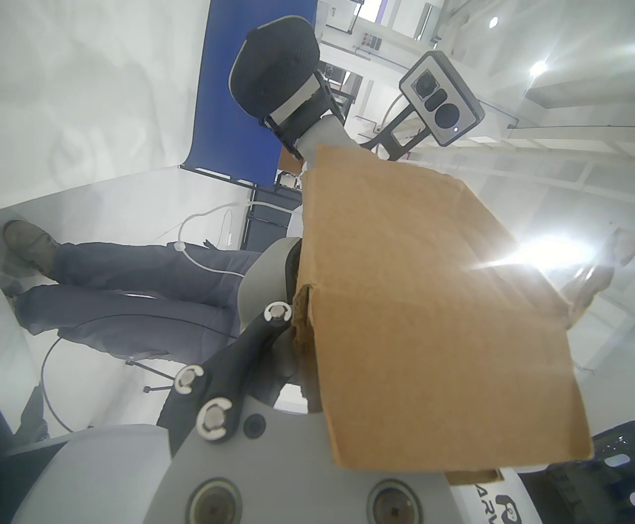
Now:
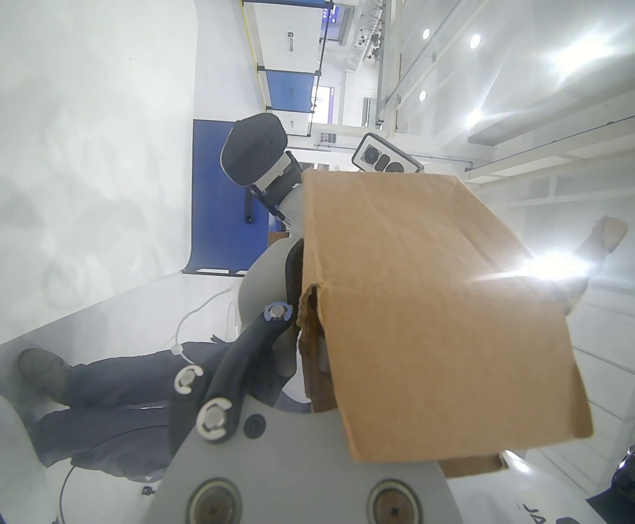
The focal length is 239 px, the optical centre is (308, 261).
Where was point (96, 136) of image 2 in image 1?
out of view
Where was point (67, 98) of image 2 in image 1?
out of view
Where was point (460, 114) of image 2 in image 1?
[525, 60]
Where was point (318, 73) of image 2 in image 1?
out of view
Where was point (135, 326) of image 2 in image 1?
[126, 214]
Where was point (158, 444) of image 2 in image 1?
[143, 331]
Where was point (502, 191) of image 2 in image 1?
[535, 162]
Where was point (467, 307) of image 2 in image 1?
moved
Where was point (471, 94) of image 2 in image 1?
[545, 40]
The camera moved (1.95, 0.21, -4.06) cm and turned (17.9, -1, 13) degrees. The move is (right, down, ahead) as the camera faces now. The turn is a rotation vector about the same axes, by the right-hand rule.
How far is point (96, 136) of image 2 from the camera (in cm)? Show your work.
Same point in image 1: out of view, so can't triangulate
Estimated depth: about 27.6 cm
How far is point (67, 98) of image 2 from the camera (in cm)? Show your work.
Same point in image 1: out of view, so can't triangulate
Estimated depth: about 22.8 cm
